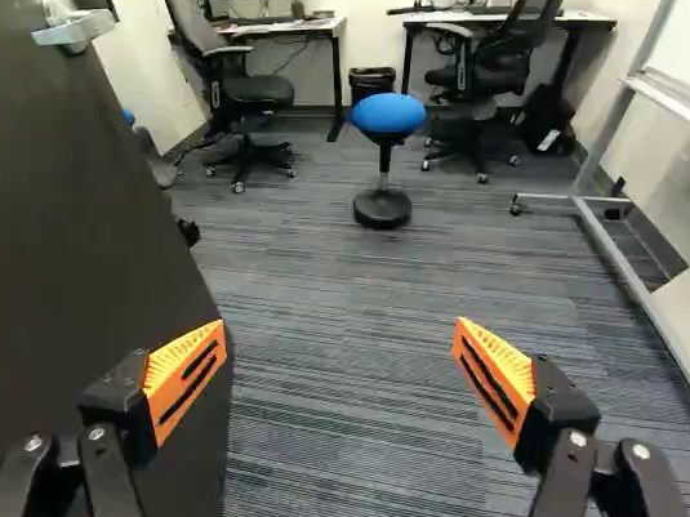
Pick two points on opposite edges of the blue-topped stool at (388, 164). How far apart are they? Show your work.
Actual size ≈ 61.8 cm
Edge pixels: (388, 93), (388, 228)
Apparent size = 228 - 93 = 135 px
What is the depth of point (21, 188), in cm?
33.3
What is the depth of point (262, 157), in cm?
219.1
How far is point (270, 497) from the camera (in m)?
0.831
